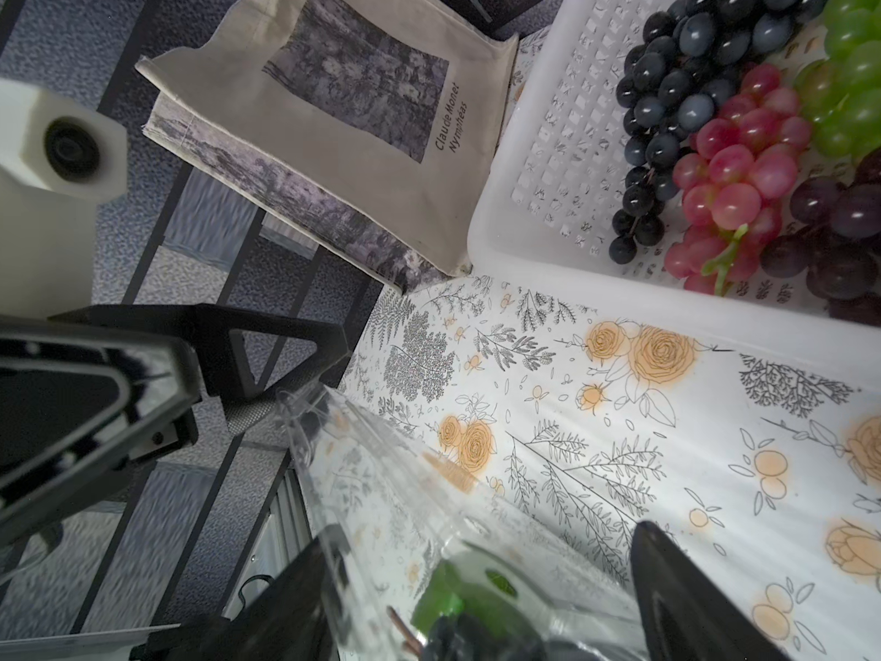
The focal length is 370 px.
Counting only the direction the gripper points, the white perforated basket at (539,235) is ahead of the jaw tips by 0.18 metres.
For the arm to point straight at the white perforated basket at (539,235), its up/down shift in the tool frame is 0.03 metres up.
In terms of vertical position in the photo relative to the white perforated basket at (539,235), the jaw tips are further down.
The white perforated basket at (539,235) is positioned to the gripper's right.
